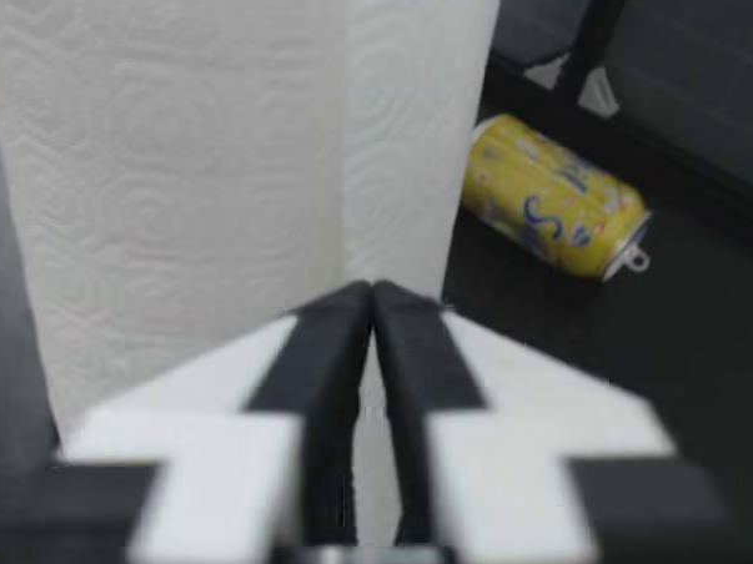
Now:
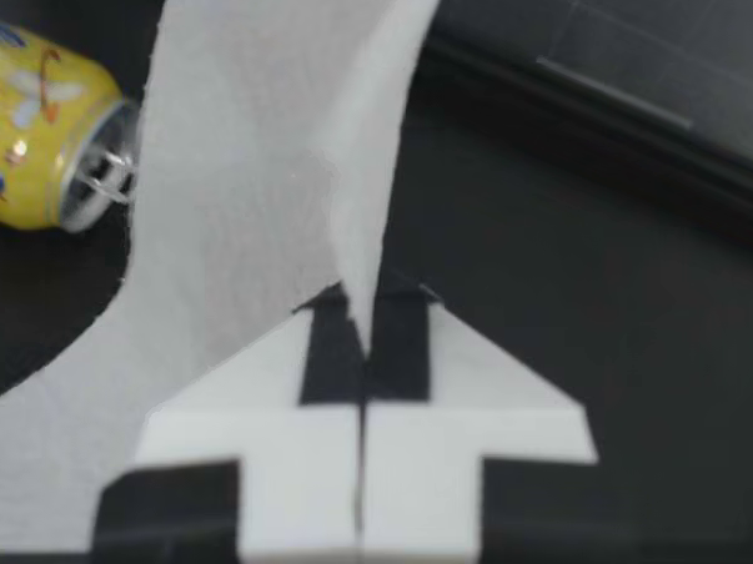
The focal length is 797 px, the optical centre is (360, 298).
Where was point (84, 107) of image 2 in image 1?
[641, 209]
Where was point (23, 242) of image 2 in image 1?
[570, 283]
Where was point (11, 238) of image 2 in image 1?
[564, 280]
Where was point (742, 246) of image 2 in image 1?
out of view
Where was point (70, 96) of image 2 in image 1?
[633, 202]
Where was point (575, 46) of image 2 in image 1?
out of view
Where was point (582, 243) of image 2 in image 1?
out of view
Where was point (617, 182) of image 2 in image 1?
out of view
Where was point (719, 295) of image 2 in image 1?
out of view
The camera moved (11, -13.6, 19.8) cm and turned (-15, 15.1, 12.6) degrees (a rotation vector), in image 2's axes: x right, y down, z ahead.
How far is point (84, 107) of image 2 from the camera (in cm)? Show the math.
Match in image 1: (641, 209)
Lens distortion: small
With the camera's turn undone = (641, 209) rotated by (15, -15.1, -12.6) degrees = (383, -41)
Disparity in x = 383 - 84 = 299 px
Pixels from centre = 383 - 360 = 23 px
Depth = (focal length * move right - pixels from centre * move ahead) / disparity = (797 * 11 - 23 * 19.8) / 299 = (8767 - 455.4) / 299 = 8311.6 / 299 = 27.8 cm
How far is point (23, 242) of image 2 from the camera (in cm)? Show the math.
Match in image 1: (570, 283)
Lens distortion: small
With the camera's turn undone = (570, 283) rotated by (15, -15.1, -12.6) degrees = (329, 49)
Disparity in x = 329 - 23 = 306 px
Pixels from centre = 329 - 360 = -31 px
Depth = (focal length * move right - pixels from centre * move ahead) / disparity = (797 * 11 - (-31) * 19.8) / 306 = (8767 - (-613.8)) / 306 = 9380.8 / 306 = 30.7 cm
